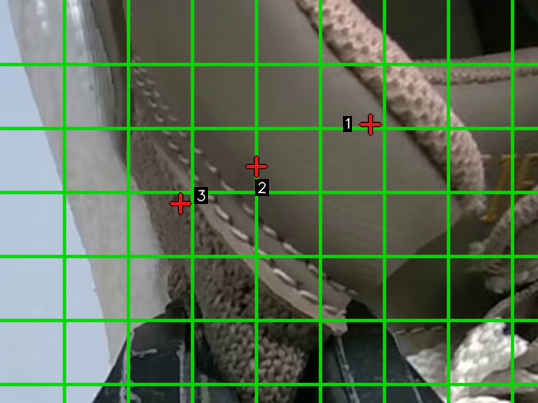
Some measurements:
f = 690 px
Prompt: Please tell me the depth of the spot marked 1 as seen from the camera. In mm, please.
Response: ~67 mm.

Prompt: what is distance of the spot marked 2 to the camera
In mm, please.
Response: ~69 mm.

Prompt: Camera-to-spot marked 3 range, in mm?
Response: ~74 mm.

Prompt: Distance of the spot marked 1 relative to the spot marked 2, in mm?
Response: ~12 mm.

